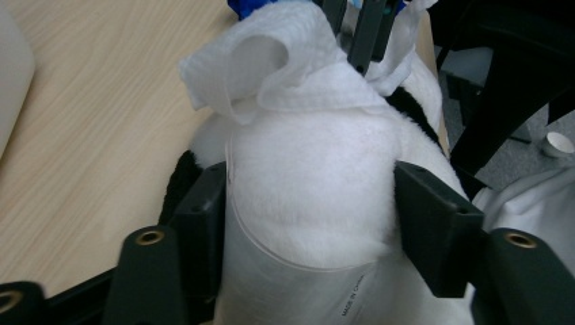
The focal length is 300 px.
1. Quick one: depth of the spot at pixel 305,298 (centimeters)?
7.5
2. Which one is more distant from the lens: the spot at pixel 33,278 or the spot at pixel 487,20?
spot at pixel 487,20
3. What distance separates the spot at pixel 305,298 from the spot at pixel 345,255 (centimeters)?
1.5
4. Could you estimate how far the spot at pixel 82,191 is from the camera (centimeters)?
20.7
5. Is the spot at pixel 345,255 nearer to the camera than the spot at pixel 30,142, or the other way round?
spot at pixel 345,255
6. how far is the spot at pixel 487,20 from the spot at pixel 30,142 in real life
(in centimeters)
49.0
